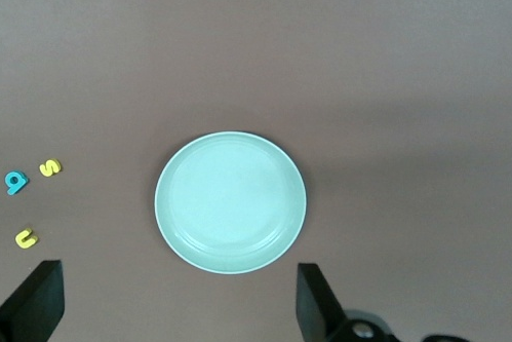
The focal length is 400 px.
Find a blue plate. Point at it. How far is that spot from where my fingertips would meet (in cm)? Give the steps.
Where the fingertips would meet: at (183, 271), depth ~ 16.4 cm
Blue plate: at (231, 191), depth ~ 53.6 cm
Ahead = object depth - fingertip depth = 53.6 - 16.4 = 37.2 cm
Right of the fingertips ~ 4.0 cm
Down from the fingertips ~ 2.7 cm
Total distance = sqrt(ahead**2 + right**2 + down**2) = sqrt(37.2**2 + 4.0**2 + 2.7**2) = 37.5 cm
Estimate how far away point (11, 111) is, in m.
0.521
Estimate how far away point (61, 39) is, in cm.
50.2
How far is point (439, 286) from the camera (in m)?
0.563
